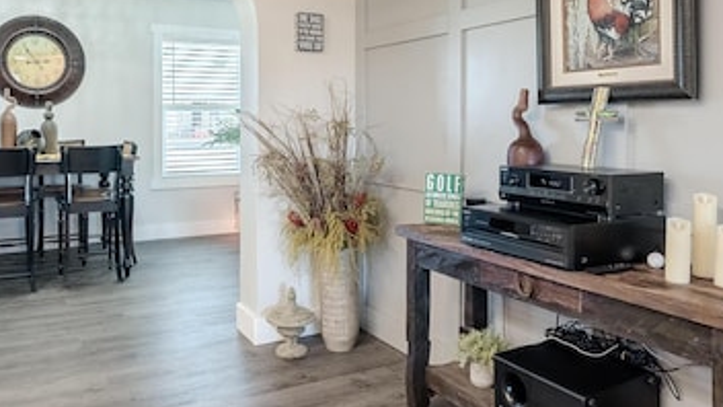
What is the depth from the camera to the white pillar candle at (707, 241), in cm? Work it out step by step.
Edges: (705, 192), (705, 279)
True size across the view ~ 23.5 cm
Size in the image = 279 - 192 = 87 px
Focal length ~ 600 px
Distance from the camera = focal length * true size / size in the image = 600 * 23.5 / 87 = 162.1 cm
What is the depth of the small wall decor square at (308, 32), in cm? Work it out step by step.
Edges: (309, 11), (309, 53)
True size across the view ~ 23.9 cm
Size in the image = 53 - 11 = 42 px
Distance from the camera = focal length * true size / size in the image = 600 * 23.9 / 42 = 341.4 cm
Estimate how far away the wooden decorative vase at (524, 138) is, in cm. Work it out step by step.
Edges: (521, 89), (534, 166)
True size across the view ~ 29.7 cm
Size in the image = sqrt((534 - 521)**2 + (166 - 89)**2) = 78 px
Distance from the camera = focal length * true size / size in the image = 600 * 29.7 / 78 = 228.5 cm
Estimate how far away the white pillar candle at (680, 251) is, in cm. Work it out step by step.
Edges: (679, 217), (677, 285)
True size across the view ~ 17.8 cm
Size in the image = sqrt((679 - 677)**2 + (285 - 217)**2) = 68 px
Distance from the camera = focal length * true size / size in the image = 600 * 17.8 / 68 = 157.1 cm
